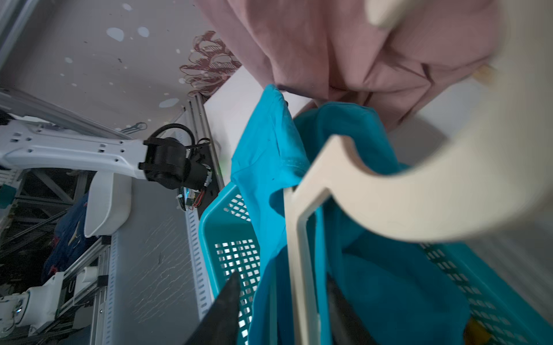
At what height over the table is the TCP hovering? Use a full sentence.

The tool tip's height over the table is 230 millimeters.

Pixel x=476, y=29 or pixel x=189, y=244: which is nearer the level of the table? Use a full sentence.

The one that's lower is pixel x=189, y=244.

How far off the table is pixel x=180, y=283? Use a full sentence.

Measured up from the table, pixel x=180, y=283 is at 0 millimeters.

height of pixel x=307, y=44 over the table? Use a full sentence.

Relative to the table, the height of pixel x=307, y=44 is 147 millimeters.

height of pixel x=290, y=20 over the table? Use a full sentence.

Measured up from the table, pixel x=290, y=20 is at 185 millimeters.

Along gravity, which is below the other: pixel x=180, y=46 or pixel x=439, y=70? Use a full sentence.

Of pixel x=180, y=46 and pixel x=439, y=70, pixel x=439, y=70 is lower.

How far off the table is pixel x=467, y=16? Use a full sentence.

Pixel x=467, y=16 is 76 millimeters above the table.

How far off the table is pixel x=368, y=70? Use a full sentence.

Measured up from the table, pixel x=368, y=70 is at 85 millimeters.

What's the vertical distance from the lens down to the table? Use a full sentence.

The camera is 322 millimeters above the table.

